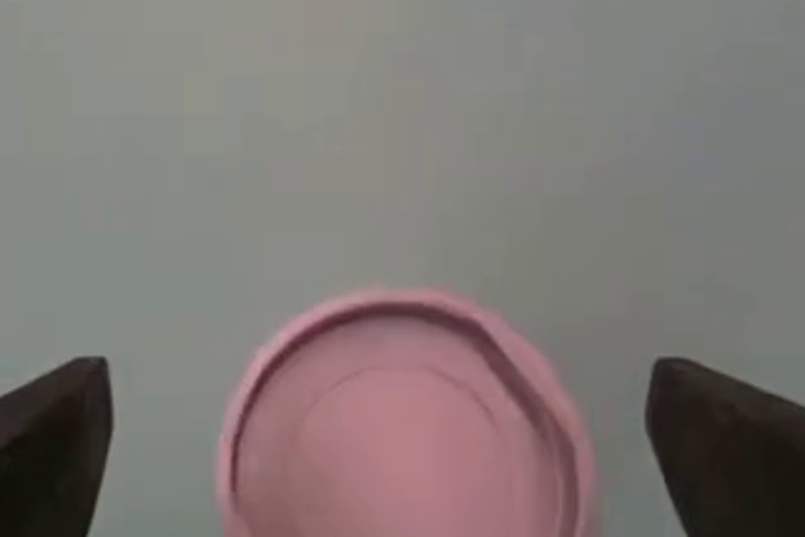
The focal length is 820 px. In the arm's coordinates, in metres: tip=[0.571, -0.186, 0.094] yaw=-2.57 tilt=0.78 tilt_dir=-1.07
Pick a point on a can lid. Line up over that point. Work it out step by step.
Can lid: pixel (407, 452)
Spot straight below the gripper: (360, 438)
Gap right in the image ≈ 0.008 m
Gap up in the image ≈ -0.003 m
Image right, in the arm's axes = (cos(yaw), sin(yaw)) = (cos(-2.57), sin(-2.57)) = (-0.841, -0.541)
Image up, in the arm's axes = (-sin(yaw), cos(yaw)) = (0.541, -0.841)
Move = gap right · image right + gap up · image up = 0.008 · (-0.841, -0.541) + (-0.003) · (0.541, -0.841) = (-0.008, -0.002) m
New position = tip + move = (0.571, -0.186) + (-0.008, -0.002) = (0.563, -0.188) m
Distance to move = √((-0.008)² + (-0.002)²) = 0.008 m
Lined up before moving (within 0.02 m)? 0.008 < 0.02, so yes
